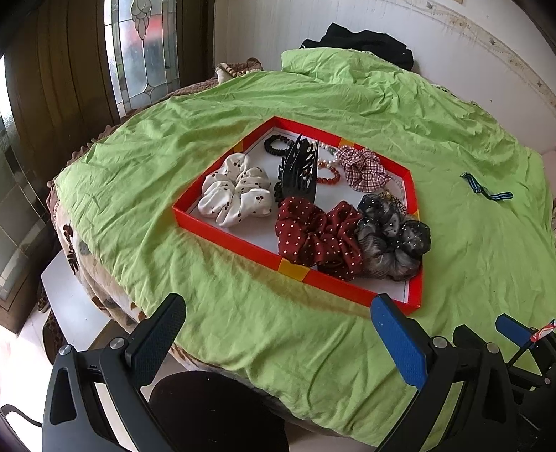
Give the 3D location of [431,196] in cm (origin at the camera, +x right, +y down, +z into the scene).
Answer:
(28.5, -5.8, 33.3)

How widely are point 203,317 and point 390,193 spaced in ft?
1.01

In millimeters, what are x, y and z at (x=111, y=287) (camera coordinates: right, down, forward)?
(-213, 77, 212)

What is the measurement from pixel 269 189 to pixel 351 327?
18.4cm

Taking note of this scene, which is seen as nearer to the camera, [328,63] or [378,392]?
[378,392]

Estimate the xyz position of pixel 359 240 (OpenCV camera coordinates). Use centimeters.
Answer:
(7.8, 1.3, 20.0)

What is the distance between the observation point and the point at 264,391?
0.544 ft

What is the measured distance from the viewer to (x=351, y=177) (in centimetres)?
29.4

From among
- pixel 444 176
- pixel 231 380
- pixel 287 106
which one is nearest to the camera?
pixel 231 380

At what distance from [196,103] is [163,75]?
0.64m

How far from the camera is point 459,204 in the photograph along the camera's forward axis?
33.3cm

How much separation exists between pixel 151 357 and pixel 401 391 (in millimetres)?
211

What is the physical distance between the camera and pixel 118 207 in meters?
0.23

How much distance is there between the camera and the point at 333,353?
155mm

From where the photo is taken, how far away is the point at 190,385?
15.3 cm

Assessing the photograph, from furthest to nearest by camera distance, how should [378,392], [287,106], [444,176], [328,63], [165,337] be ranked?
[328,63], [287,106], [444,176], [378,392], [165,337]

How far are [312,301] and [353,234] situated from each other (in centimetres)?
7.4

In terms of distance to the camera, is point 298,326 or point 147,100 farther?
point 147,100

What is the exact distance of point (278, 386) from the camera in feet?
0.47

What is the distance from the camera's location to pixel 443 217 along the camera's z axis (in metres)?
0.30

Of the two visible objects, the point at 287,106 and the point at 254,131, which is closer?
the point at 254,131

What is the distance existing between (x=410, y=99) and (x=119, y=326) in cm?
96.7

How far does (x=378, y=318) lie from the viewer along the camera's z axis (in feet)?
0.31
